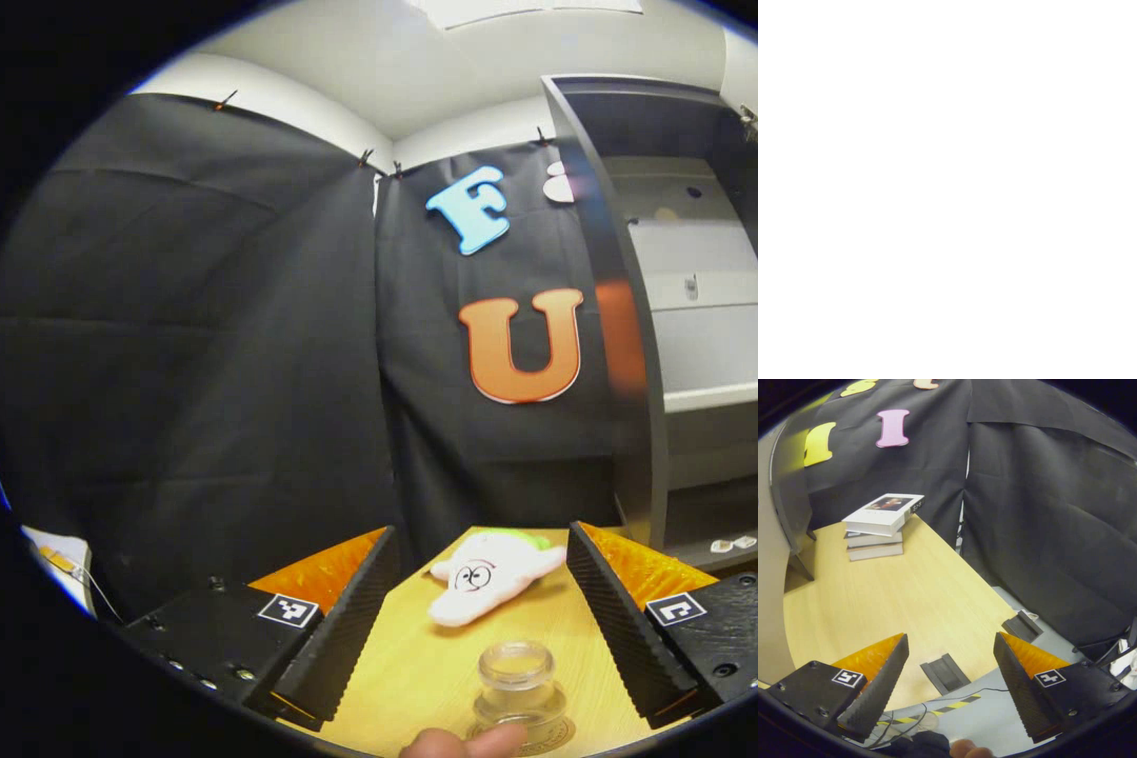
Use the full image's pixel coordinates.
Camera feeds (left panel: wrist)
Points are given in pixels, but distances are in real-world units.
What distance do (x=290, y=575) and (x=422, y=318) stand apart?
2.634 ft

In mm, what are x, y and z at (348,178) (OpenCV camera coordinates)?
(-158, -706, 890)

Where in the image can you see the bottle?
[517, 684]

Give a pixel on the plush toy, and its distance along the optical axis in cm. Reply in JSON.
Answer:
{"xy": [488, 574], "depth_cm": 34.8}

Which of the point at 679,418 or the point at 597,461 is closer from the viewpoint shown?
the point at 679,418

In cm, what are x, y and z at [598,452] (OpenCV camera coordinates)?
(44.2, 18.1, 56.2)

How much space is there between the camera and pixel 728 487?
0.266 meters

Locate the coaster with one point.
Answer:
(556, 737)

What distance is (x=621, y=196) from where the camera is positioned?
0.427 m

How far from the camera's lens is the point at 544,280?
69.6 centimetres

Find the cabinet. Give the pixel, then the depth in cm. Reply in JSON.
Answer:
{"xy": [726, 316], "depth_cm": 31.2}

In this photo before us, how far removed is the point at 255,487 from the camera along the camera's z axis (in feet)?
2.153

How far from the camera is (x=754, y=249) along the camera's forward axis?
0.851 feet

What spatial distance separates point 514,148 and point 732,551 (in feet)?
4.128

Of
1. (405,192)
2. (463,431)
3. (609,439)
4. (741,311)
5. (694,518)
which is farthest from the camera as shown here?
(405,192)

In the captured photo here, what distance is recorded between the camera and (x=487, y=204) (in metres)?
0.812

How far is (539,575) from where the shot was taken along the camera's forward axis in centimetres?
33.5

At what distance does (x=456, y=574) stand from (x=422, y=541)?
457 millimetres

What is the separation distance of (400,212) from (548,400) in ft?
2.619

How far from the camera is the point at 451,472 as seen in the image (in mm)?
774

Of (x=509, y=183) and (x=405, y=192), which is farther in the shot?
(x=405, y=192)
